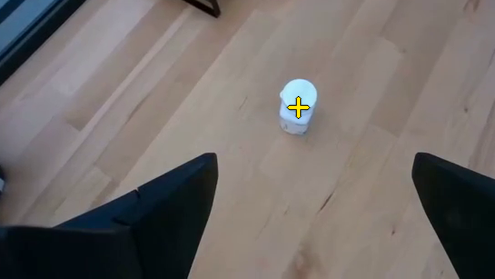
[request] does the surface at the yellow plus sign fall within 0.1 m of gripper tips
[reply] No.
